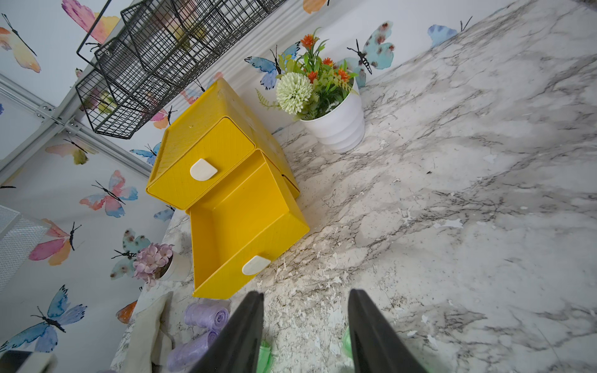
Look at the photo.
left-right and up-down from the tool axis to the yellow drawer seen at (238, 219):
left by 12 centimetres, down by 15 centimetres
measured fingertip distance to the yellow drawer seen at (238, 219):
33 centimetres
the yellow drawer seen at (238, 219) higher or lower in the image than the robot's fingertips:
higher
